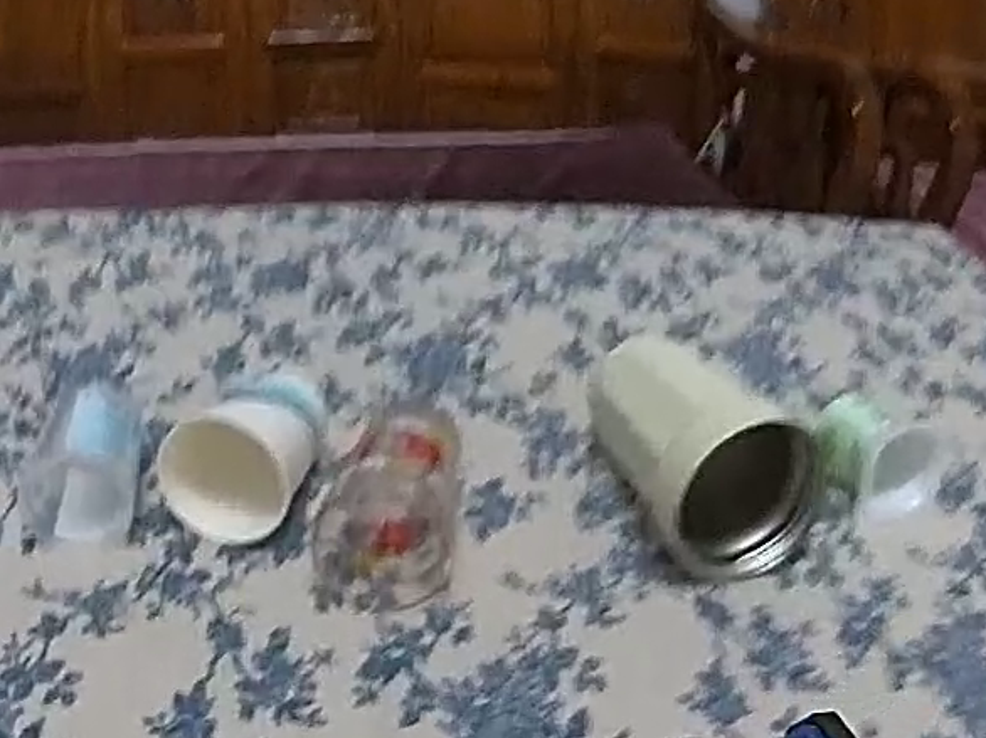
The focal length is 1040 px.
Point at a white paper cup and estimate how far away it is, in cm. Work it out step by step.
Location: (236, 468)
Edge pixels: (183, 421), (302, 484)
Size in the image = √((302 − 183)² + (484 − 421)²) = 135 px
Physical size ≈ 6.7 cm
Depth = focal length × physical size / size in the image = 1040 × 6.7 / 135 = 51.6 cm
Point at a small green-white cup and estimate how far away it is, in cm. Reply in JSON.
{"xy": [872, 459], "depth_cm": 51.4}
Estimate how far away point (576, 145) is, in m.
1.440
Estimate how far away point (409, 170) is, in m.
1.337
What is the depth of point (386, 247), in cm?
84.7
